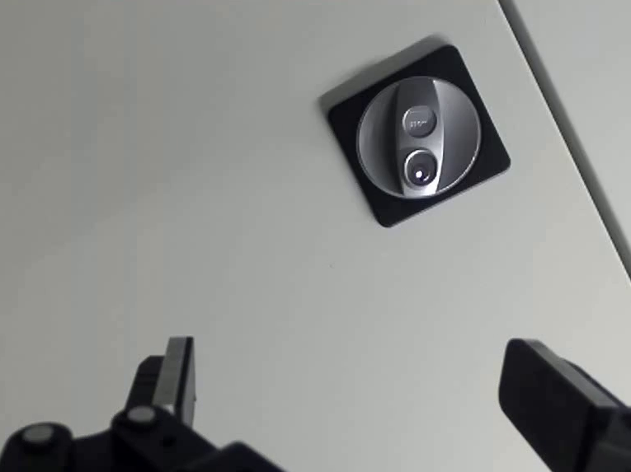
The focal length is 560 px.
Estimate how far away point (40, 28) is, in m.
0.385
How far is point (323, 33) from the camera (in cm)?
35.7
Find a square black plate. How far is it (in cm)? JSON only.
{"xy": [442, 64], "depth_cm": 34.6}
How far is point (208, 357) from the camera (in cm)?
39.9
